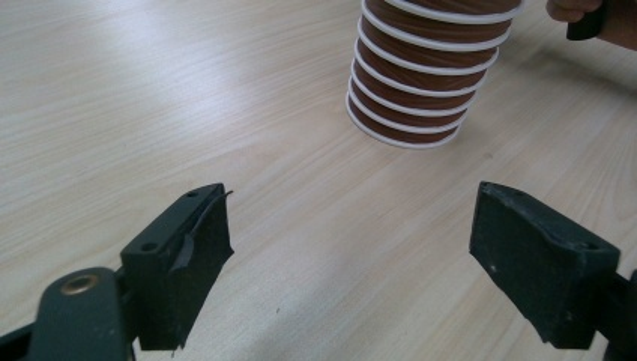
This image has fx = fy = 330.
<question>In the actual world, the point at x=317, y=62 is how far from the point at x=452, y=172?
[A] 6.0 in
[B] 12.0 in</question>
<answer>[A]</answer>
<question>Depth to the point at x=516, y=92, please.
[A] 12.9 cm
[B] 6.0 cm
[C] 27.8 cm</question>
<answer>[C]</answer>
